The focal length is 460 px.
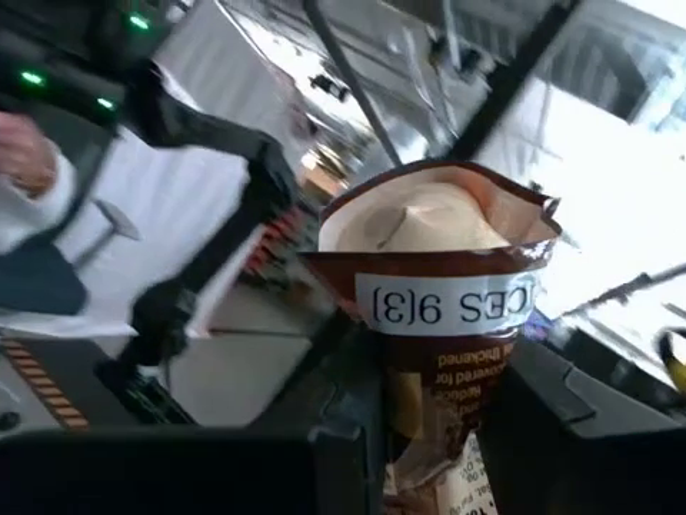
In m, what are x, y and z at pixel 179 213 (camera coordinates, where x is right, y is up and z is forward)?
(-0.858, 0.230, 2.504)

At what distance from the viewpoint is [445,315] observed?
2.89 inches

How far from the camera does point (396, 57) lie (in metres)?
4.34

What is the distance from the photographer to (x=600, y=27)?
209.6 centimetres

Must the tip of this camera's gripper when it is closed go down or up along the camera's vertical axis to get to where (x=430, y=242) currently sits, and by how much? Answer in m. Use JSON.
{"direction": "up", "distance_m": 0.021}

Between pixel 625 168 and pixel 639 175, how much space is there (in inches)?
4.97

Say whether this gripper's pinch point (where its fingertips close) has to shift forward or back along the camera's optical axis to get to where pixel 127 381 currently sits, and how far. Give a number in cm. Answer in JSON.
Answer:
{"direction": "forward", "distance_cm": 61.8}

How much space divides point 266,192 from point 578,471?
0.63m

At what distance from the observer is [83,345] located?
2400 mm

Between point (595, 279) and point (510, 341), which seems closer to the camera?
point (510, 341)

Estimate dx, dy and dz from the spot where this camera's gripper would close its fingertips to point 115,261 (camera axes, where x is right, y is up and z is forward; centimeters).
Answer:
(-114.0, 0.0, 225.3)

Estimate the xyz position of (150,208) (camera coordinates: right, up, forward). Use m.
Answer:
(-0.936, 0.242, 2.331)

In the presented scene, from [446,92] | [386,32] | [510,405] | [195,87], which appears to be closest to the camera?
[510,405]

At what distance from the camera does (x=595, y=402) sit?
0.201 feet

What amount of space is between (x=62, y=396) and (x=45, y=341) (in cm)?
42.4

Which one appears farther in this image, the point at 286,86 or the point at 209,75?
the point at 286,86

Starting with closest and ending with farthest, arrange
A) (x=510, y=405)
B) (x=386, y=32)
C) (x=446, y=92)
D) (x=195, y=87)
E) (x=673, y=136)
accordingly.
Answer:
(x=510, y=405) < (x=673, y=136) < (x=195, y=87) < (x=386, y=32) < (x=446, y=92)

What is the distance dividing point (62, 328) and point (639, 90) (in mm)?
3115

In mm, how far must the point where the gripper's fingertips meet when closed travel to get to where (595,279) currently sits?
4709

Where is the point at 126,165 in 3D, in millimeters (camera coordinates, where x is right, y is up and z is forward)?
(-961, 412, 2127)

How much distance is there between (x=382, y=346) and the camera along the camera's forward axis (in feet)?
0.26

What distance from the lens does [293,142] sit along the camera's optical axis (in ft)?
11.49

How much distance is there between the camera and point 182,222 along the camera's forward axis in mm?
2543

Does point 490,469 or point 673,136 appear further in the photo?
point 673,136

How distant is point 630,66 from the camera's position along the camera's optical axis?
205.0 cm

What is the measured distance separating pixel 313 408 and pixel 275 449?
0.03 meters

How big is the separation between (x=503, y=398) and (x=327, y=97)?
4.94 metres
